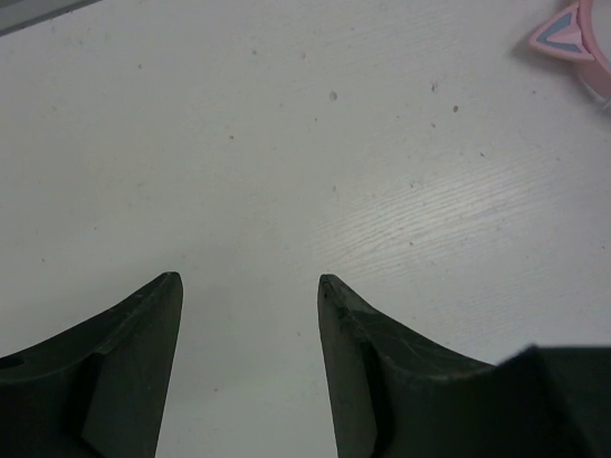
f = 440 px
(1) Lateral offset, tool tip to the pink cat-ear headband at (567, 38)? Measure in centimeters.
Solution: right: 26
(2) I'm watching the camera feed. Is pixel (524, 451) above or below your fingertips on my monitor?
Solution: below
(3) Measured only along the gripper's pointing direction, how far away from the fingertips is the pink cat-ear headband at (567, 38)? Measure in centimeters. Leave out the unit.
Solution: 28
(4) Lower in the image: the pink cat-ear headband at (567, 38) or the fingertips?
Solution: the fingertips
